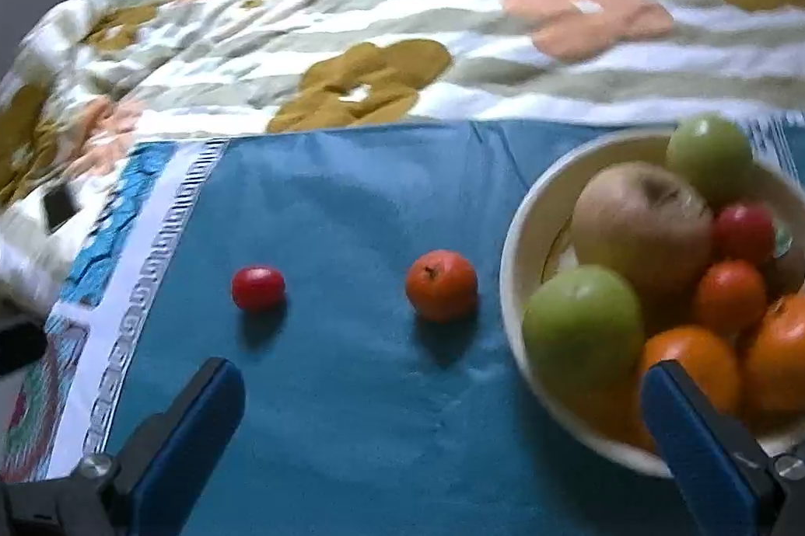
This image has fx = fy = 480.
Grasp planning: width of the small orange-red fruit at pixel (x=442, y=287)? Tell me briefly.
Around 1.5 inches across.
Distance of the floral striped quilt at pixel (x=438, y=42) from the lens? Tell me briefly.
28.1 inches.
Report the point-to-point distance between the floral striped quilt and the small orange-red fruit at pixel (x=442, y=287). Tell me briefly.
Roughly 22.6 inches in a straight line.
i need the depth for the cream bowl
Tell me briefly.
Somewhere near 9.3 inches.
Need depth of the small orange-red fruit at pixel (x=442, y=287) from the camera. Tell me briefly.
Its depth is about 9.5 inches.
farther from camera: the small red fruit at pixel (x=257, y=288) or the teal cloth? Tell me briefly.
the small red fruit
